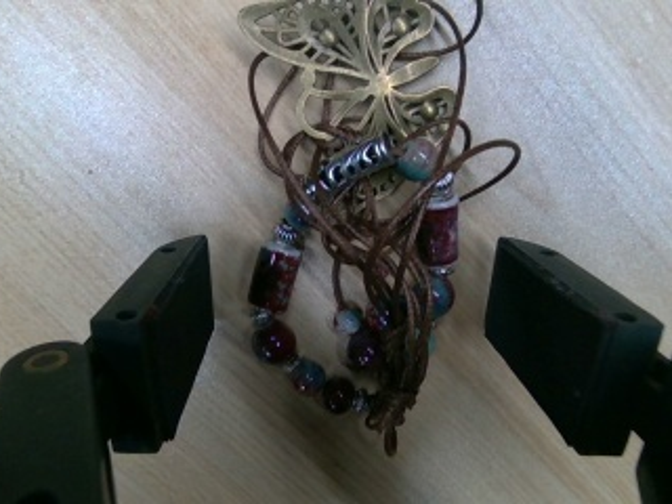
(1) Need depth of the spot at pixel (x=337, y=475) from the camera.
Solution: about 0.118 m
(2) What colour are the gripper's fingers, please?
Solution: Black
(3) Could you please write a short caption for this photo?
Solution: Beaded butterfly necklace between gripper fingers
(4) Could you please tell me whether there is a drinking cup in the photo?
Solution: No, there isn't.
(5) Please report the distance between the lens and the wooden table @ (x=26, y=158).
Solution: about 0.101 m
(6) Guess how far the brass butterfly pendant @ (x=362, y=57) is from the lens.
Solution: about 0.094 m
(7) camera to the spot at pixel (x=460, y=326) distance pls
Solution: about 0.112 m
